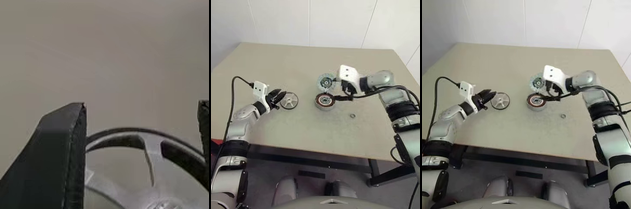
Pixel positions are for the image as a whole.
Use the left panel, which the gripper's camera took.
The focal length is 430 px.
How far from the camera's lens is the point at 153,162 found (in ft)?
0.524

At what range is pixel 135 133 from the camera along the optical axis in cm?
16.6

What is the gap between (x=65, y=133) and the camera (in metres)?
0.081

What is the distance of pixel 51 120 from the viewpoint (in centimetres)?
8.8

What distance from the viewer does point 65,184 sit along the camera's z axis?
70 millimetres
